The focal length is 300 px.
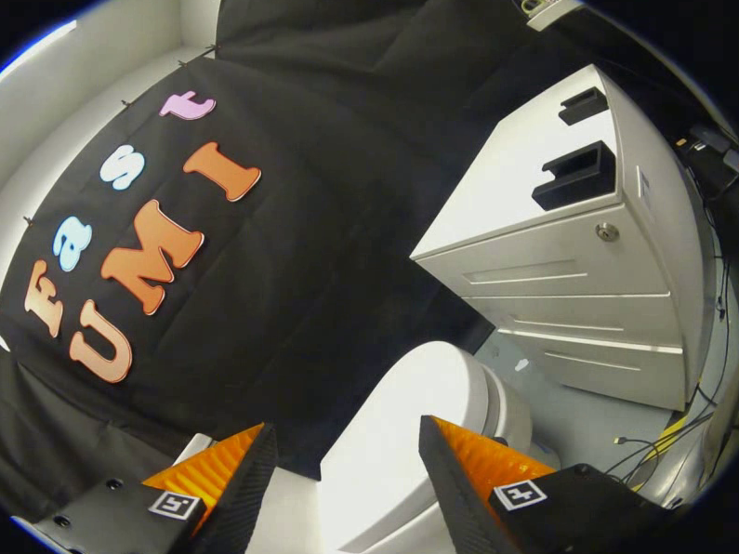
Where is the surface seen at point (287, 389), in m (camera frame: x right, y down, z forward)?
(-0.290, 0.457, 0.992)

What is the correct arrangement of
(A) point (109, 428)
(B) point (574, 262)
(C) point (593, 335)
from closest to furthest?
1. (B) point (574, 262)
2. (C) point (593, 335)
3. (A) point (109, 428)

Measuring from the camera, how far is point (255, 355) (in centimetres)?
96.1

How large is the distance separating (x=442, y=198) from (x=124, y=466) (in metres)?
1.78

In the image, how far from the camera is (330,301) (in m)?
1.02

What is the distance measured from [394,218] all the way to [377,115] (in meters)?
0.51

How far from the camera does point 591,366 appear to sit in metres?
0.37

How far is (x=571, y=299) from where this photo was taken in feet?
0.97

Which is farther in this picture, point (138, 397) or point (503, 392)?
point (138, 397)

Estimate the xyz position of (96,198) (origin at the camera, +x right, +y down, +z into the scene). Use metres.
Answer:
(-1.134, -0.430, 0.857)

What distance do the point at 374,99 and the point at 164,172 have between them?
2.946 ft

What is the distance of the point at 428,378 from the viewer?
0.42 meters

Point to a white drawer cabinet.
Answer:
[578, 272]

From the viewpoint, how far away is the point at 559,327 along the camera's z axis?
1.216 ft

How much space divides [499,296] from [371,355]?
719mm

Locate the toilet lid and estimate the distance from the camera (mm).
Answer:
[382, 477], 325 mm

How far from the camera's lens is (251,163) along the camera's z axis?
994mm

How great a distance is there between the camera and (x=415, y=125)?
3.547 ft

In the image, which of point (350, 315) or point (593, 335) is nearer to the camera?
point (593, 335)
